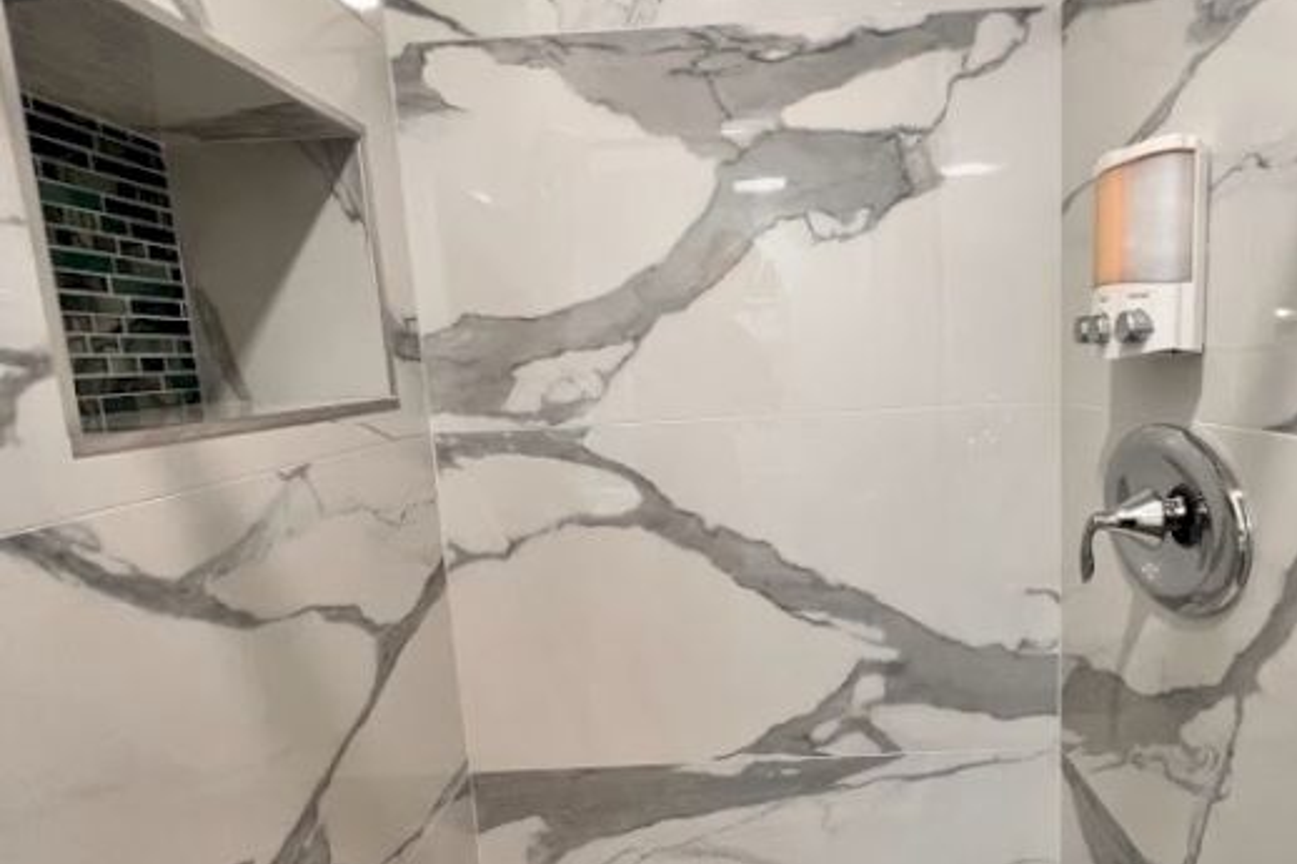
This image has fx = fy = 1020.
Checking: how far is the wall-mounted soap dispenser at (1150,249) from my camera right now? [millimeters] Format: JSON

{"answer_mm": 912}

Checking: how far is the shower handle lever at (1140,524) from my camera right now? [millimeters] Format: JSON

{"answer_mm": 963}

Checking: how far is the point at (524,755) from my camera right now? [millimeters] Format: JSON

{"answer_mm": 1381}

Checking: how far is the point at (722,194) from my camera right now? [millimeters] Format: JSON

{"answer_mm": 1247}

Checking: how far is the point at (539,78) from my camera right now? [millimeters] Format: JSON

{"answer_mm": 1238}

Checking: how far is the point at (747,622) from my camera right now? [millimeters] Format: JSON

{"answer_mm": 1336}

